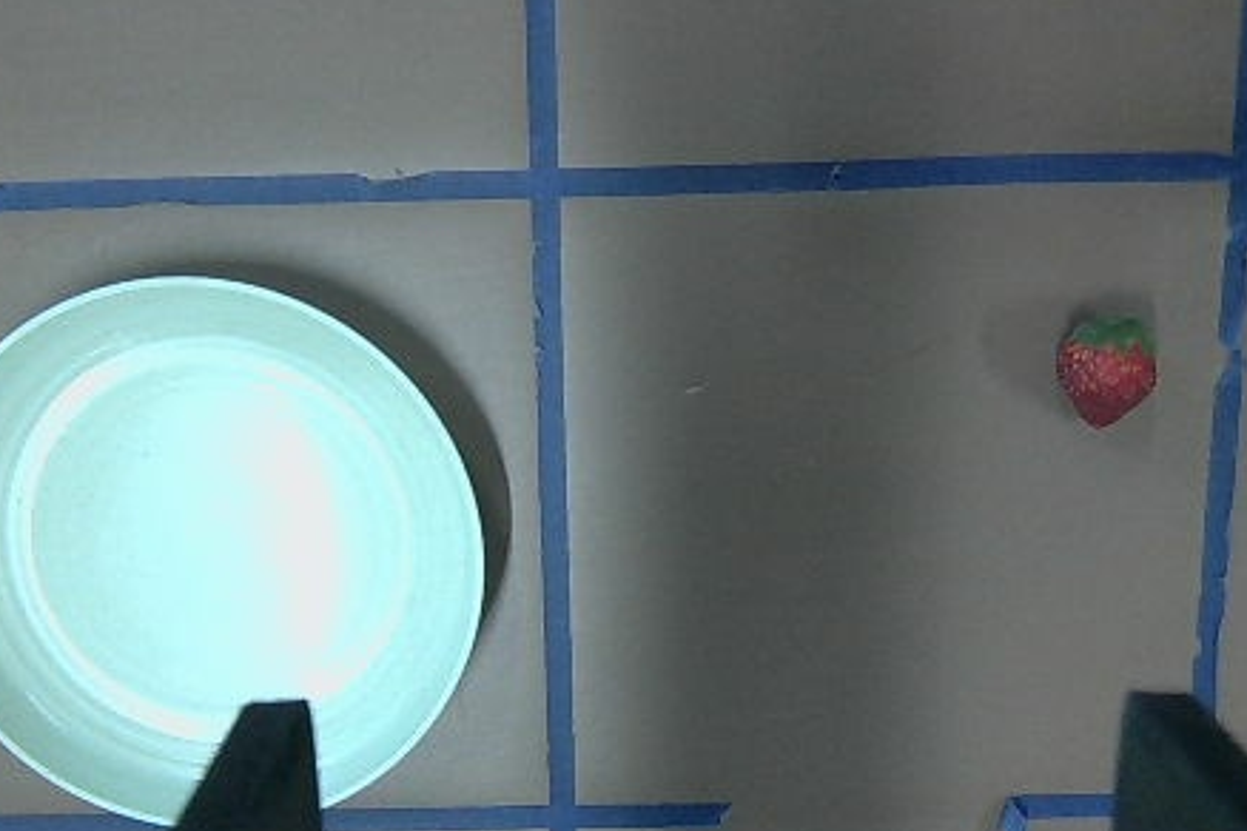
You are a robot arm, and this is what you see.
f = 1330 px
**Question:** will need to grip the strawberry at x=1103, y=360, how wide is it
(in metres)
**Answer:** About 0.033 m

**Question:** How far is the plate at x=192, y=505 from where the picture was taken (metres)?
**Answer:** About 0.474 m

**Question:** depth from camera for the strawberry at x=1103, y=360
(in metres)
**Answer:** About 0.438 m

